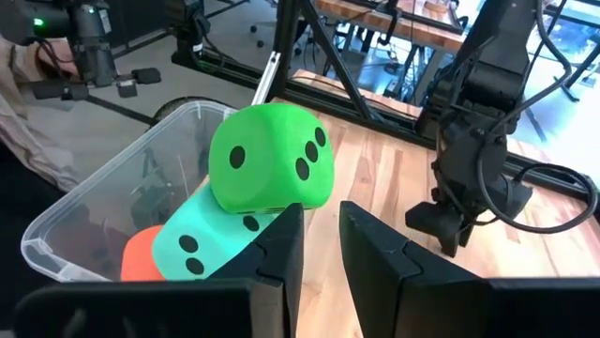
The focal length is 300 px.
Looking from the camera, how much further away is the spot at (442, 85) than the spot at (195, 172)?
148 millimetres
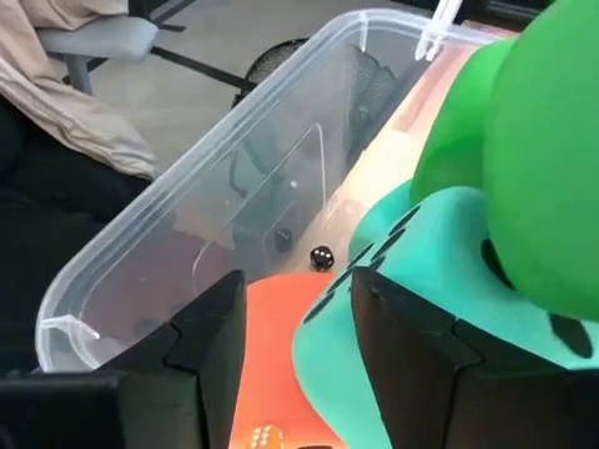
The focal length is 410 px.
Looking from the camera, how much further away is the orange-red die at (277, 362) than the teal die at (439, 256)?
80 millimetres
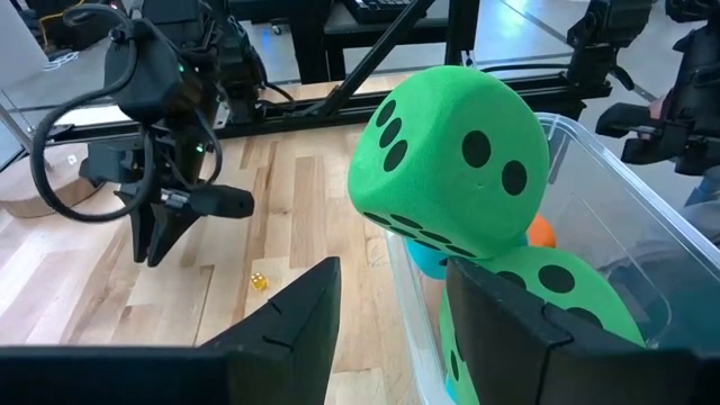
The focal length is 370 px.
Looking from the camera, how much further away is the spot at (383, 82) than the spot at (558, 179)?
378 millimetres
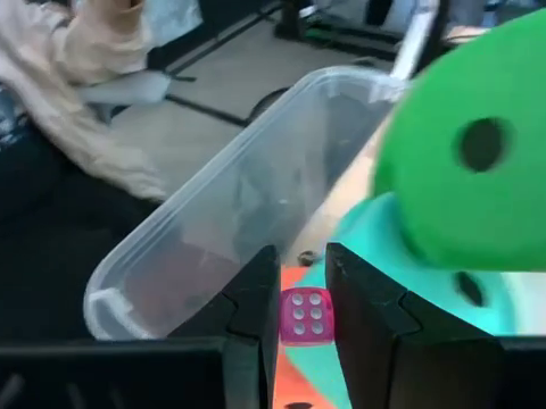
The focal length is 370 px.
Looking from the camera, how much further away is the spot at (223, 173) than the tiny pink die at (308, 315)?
137 millimetres
